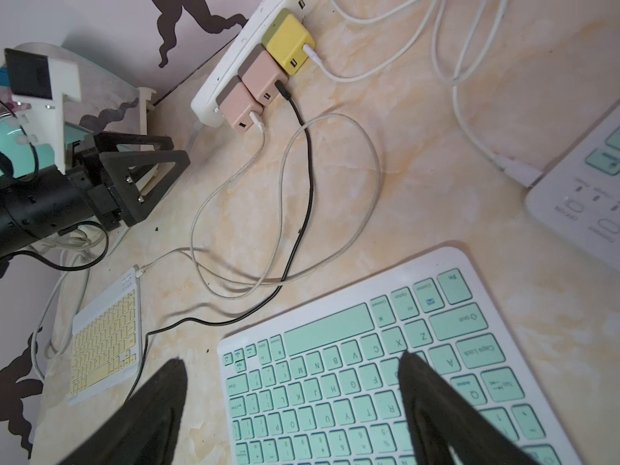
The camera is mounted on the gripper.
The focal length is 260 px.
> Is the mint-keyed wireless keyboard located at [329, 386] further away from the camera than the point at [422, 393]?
Yes
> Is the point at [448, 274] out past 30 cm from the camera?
No
